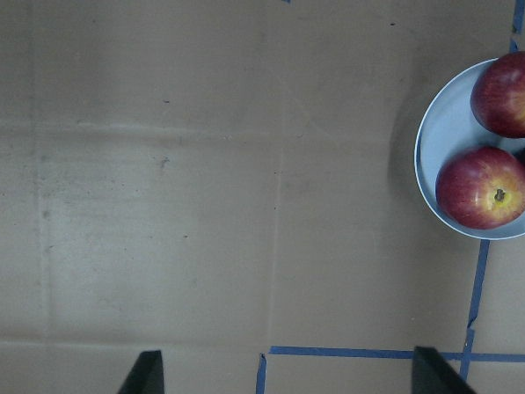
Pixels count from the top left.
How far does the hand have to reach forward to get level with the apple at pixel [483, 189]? 21.0cm
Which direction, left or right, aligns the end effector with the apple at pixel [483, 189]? right
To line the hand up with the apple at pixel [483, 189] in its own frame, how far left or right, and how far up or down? 19.2cm to the right and 5.9cm up
